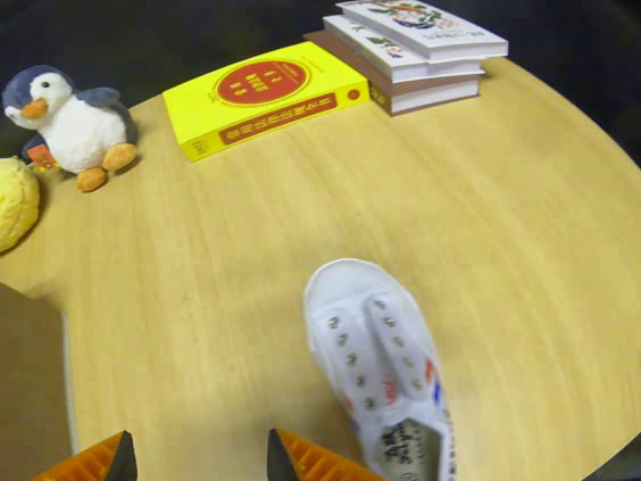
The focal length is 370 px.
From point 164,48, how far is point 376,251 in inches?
22.75

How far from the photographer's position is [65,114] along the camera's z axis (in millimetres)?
386

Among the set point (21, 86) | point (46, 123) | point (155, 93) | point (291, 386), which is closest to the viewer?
point (291, 386)

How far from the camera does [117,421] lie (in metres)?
0.27

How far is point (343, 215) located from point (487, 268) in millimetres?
153

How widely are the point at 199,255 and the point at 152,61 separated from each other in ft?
1.65

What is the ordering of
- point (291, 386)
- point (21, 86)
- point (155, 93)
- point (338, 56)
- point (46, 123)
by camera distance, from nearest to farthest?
1. point (291, 386)
2. point (21, 86)
3. point (46, 123)
4. point (338, 56)
5. point (155, 93)

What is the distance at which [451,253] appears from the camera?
339mm

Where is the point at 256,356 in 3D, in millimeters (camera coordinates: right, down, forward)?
(-52, 114, 304)

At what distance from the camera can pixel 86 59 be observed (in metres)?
0.54

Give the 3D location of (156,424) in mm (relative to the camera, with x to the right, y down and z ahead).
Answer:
(-137, 190, 271)

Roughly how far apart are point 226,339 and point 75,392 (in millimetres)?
181

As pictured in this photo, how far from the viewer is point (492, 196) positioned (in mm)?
369

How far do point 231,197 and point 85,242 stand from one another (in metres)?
0.20

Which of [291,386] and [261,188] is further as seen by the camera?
[261,188]

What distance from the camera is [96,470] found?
8.2cm

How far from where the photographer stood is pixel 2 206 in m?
0.38

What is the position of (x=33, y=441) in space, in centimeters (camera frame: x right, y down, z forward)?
(-23.2, 19.8, 20.2)

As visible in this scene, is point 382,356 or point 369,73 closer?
point 382,356

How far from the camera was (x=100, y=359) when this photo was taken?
0.31 meters

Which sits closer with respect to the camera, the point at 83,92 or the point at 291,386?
the point at 291,386

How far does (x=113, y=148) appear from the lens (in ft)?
1.45

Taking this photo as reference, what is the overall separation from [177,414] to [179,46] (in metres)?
0.68
